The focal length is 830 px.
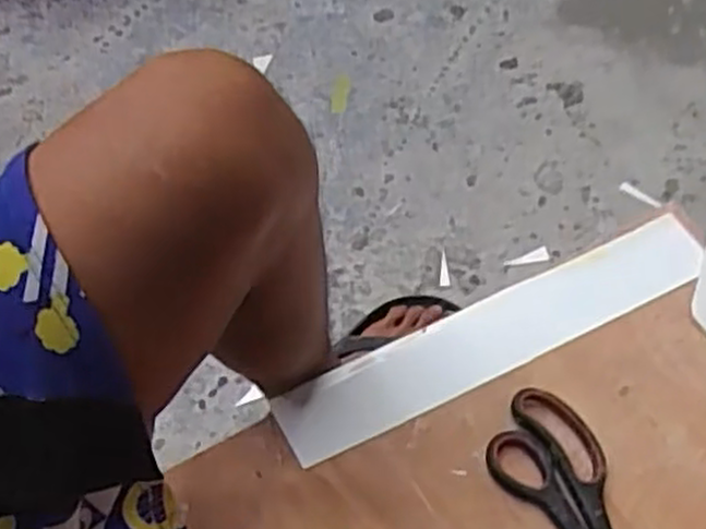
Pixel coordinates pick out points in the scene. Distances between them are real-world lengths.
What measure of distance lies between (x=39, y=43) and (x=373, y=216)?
0.540 m

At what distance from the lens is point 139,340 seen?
0.374m

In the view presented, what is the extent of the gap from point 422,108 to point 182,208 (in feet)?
2.598

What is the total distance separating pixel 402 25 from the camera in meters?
1.186

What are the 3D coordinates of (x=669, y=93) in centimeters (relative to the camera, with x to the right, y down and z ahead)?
(39.8, -21.3, 111.3)

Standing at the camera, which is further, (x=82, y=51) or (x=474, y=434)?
(x=82, y=51)

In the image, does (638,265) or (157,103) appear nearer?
(157,103)

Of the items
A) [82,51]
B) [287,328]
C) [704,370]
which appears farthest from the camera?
[82,51]

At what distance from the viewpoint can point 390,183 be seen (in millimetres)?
1027

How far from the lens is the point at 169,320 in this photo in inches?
14.72

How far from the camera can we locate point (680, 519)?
21.95 inches

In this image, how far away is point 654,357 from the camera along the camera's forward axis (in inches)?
24.69

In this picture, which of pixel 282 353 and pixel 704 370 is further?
pixel 704 370

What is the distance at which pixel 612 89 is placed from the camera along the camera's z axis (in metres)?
1.123

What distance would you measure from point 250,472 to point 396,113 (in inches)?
25.25

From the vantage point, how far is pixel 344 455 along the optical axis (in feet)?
1.873

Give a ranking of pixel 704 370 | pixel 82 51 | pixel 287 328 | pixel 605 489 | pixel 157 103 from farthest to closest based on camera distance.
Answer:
1. pixel 82 51
2. pixel 704 370
3. pixel 605 489
4. pixel 287 328
5. pixel 157 103

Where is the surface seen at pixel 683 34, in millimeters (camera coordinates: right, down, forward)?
(442, -306, 1193)

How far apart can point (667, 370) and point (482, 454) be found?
15.8 centimetres

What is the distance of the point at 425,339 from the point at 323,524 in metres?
0.161

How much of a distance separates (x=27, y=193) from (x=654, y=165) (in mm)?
871

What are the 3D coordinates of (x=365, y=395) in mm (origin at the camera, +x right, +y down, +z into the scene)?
(8, 95, 597)

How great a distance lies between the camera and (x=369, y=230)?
98.7cm
